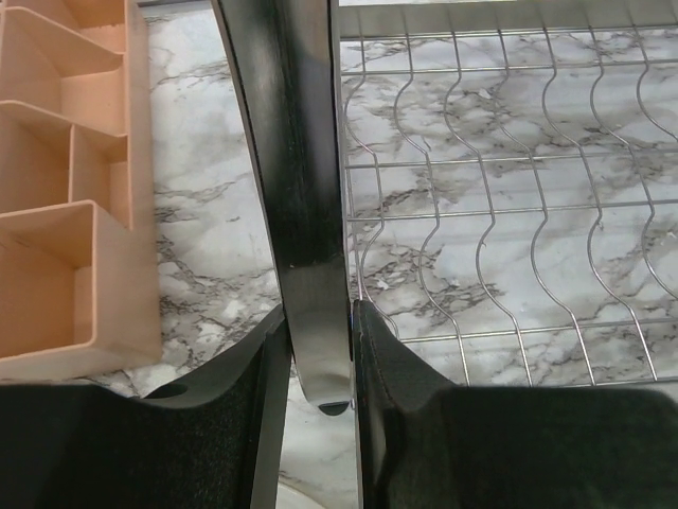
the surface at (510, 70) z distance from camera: 38 centimetres
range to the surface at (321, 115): 8 centimetres
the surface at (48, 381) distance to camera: 27 centimetres
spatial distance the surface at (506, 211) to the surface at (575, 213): 6 centimetres
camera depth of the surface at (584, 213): 34 centimetres
